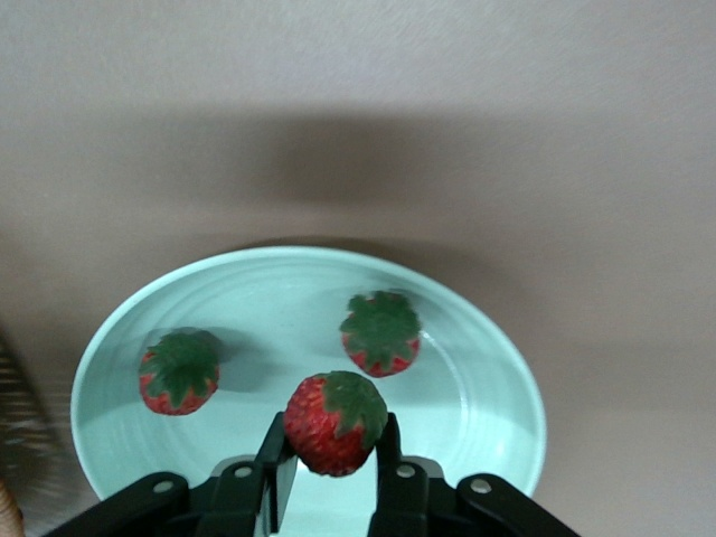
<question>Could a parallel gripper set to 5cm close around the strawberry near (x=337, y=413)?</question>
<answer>yes</answer>
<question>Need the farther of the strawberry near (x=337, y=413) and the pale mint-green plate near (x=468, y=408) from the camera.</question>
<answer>the pale mint-green plate</answer>
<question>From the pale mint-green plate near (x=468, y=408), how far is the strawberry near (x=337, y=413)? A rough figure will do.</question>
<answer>roughly 0.09m</answer>
